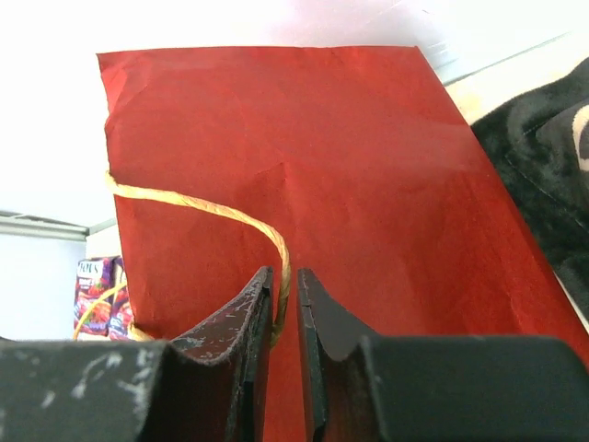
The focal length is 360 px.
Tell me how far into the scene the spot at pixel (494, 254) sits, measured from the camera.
Roughly 23.1 centimetres from the viewpoint.
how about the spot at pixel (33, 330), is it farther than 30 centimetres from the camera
yes
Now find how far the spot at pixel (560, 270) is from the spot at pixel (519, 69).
I get 18.3 centimetres.
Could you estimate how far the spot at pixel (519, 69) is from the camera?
It's roughly 32.6 centimetres from the lens.
